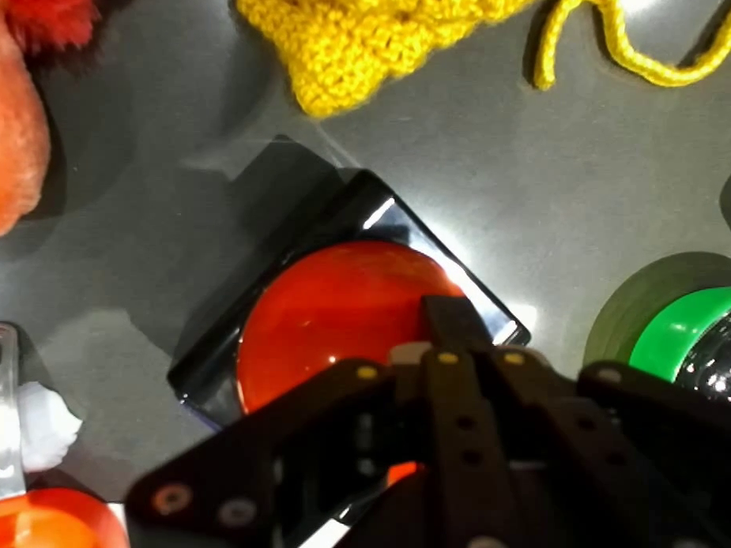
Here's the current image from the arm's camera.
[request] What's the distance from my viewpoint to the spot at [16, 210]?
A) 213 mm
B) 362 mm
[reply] A)
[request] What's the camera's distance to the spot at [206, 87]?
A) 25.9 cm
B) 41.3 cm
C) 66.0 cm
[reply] A)
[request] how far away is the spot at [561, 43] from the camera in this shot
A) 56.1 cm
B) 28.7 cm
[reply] B)
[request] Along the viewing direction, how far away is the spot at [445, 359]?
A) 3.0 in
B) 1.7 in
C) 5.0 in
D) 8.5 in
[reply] C)
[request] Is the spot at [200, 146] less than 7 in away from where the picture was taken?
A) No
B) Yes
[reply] A)
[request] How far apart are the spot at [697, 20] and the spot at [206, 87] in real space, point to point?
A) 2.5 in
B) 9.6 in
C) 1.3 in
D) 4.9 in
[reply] B)
